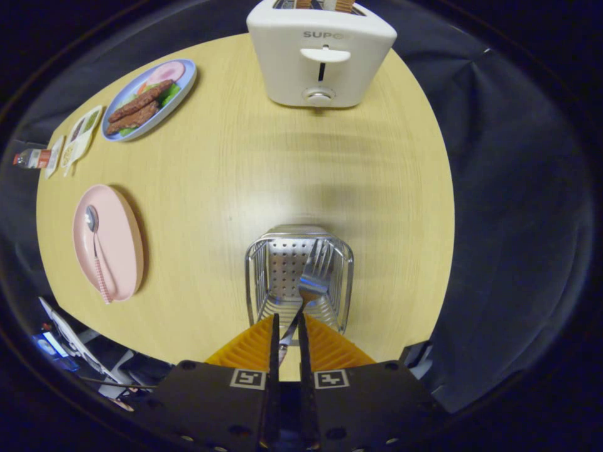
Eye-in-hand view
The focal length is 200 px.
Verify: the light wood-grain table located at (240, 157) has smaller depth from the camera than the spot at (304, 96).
no
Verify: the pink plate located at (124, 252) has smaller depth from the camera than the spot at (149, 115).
no
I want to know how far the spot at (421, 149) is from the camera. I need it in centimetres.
approx. 23.7 cm
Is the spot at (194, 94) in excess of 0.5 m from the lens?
no
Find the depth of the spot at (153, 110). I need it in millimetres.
approx. 185 mm
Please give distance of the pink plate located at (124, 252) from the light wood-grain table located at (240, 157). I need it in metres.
approx. 0.250 m
